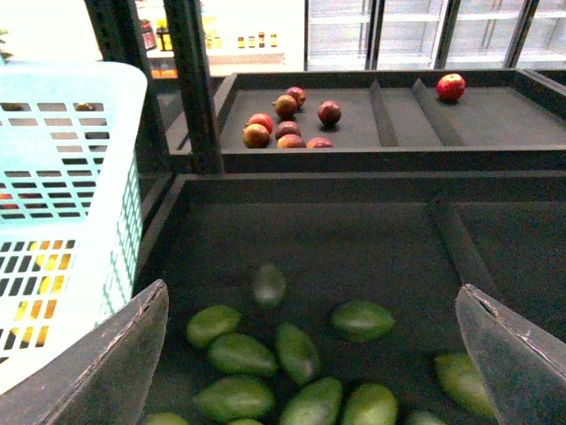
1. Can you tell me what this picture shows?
It shows a simulated-looking scene of dark display bins holding green and red produce, with a pale slatted container on the left and gripper fingers at the lower edges.
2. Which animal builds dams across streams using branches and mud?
Beavers build dams across streams using branches and mud.
3. I need to know: is pixel (154,290) nearer the camera than pixel (5,207) is? Write 1 for yes and 0 for no.
1
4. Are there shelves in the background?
Yes, there are shelves at the back of the scene.
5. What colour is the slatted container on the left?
Pale mint green
6. Checking: how far is pixel (336,341) from my camera right now (cm)?
51.7 cm
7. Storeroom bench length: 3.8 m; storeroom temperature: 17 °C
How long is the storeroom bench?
3.8 m
